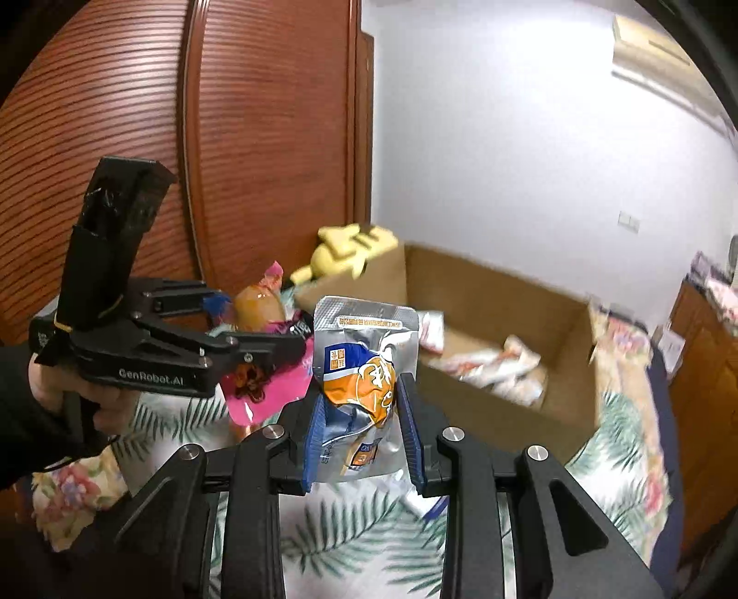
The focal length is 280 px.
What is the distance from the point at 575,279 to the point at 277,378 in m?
2.09

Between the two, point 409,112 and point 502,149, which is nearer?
point 502,149

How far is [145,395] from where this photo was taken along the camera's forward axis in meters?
0.29

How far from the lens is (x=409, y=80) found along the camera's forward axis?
1.59 m

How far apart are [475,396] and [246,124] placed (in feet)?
2.95

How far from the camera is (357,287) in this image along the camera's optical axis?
14.76 inches

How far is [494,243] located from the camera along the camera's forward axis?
6.042ft

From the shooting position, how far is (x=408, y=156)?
1920 mm

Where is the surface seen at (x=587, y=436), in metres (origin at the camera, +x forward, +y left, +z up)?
(0.142, -0.166, -0.096)

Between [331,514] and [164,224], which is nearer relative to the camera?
[331,514]

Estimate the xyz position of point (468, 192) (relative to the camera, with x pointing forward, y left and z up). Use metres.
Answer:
(1.793, -0.753, 0.797)

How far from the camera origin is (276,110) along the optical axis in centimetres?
74.3

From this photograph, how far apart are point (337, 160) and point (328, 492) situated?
1.15 m

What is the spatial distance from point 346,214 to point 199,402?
3.519ft

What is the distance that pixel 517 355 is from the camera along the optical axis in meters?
0.36

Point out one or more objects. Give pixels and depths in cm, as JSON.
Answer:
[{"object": "box", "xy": [507, 295], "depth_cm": 37.4}]

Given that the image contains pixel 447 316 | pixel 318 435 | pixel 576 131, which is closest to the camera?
pixel 318 435

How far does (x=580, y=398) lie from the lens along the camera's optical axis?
0.637ft
